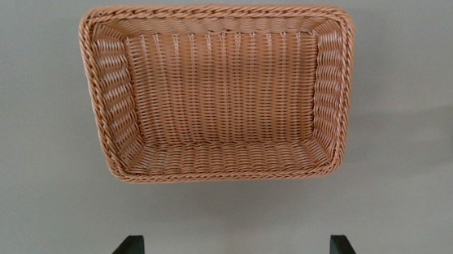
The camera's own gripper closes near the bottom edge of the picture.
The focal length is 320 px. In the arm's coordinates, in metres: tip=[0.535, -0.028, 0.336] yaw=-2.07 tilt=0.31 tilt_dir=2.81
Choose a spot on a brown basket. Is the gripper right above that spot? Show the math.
Brown basket: at (209, 92)
Where the gripper would land: (238, 79)
Error right in the image ≈ -0.044 m
Error up in the image ≈ -0.017 m
Image right, in the arm's axes = (cos(yaw), sin(yaw)) = (cos(-2.07), sin(-2.07)) = (-0.479, -0.878)
Image up, in the arm's axes = (-sin(yaw), cos(yaw)) = (0.878, -0.479)
Move = error right × image right + error up × image up = -0.044 × (-0.479, -0.878) + (-0.017) × (0.878, -0.479) = (0.006, 0.047) m
Goal = tip + move = (0.535, -0.028) + (0.006, 0.047) = (0.541, 0.019) m
Length of the move = √(0.006² + 0.047²) = 0.047 m
Lined up (within 0.02 m)? 0.047 ≥ 0.02, so no
